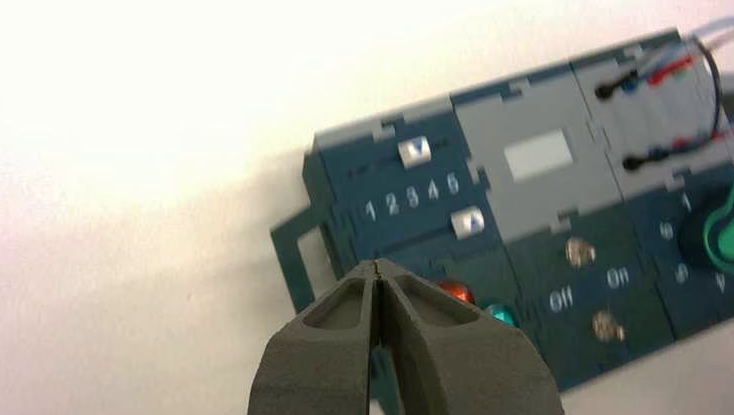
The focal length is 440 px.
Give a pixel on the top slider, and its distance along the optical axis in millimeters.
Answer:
(414, 150), 286 millimeters

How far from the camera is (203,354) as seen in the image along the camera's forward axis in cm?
33.9

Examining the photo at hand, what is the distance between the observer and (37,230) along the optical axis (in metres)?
0.328

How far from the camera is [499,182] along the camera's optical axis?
0.998 ft

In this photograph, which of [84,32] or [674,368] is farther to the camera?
[674,368]

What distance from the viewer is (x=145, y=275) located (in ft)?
1.108

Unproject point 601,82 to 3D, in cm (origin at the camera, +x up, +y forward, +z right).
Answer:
(9.2, 32.6, 17.2)

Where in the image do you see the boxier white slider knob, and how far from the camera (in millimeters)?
(466, 222), 285 millimeters

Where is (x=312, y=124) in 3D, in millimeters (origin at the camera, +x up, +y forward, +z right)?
(72, 374, -47)

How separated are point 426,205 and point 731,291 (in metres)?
0.234

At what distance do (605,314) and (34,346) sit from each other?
420mm

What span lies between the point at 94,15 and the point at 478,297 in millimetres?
382

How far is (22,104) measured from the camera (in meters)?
0.335

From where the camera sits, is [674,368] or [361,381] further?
[674,368]

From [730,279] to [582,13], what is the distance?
0.889 feet

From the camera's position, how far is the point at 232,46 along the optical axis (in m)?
0.370

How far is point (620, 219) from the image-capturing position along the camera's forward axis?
0.316 metres

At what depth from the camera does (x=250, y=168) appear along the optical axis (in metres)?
0.361

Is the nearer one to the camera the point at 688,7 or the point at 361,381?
the point at 361,381
